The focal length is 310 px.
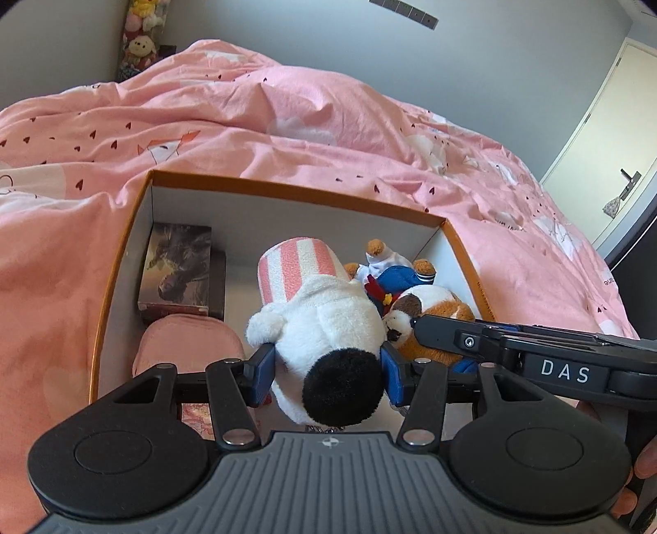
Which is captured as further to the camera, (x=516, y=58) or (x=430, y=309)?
(x=516, y=58)

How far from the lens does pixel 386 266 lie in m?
0.237

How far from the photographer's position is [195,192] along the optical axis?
0.230 m

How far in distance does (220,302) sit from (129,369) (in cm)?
10.1

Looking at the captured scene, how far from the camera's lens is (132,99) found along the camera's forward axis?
1.355 feet

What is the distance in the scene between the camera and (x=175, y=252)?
234 millimetres

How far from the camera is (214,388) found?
78mm

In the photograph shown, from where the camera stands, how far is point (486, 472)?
0.045m

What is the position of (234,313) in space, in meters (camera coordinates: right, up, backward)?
(-0.092, -0.036, -0.284)

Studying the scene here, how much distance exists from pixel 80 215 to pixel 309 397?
0.265 meters

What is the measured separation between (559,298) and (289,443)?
44.5 cm

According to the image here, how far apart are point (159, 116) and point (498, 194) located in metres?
0.866

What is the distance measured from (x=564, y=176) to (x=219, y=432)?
109.78 inches

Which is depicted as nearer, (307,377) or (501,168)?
(307,377)

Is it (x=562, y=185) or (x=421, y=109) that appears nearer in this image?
(x=421, y=109)

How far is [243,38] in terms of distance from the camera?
1.386 metres

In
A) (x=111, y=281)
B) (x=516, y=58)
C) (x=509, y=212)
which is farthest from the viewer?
(x=516, y=58)

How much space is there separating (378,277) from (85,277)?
0.868 feet

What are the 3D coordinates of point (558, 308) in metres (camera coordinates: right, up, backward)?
(0.312, -0.045, -0.332)

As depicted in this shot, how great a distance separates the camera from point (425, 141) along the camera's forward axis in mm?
699

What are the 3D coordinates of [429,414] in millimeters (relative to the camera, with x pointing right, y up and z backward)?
(25, -34, -67)

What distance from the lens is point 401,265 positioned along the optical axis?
0.236 m

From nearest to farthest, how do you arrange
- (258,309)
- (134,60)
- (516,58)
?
(258,309)
(134,60)
(516,58)
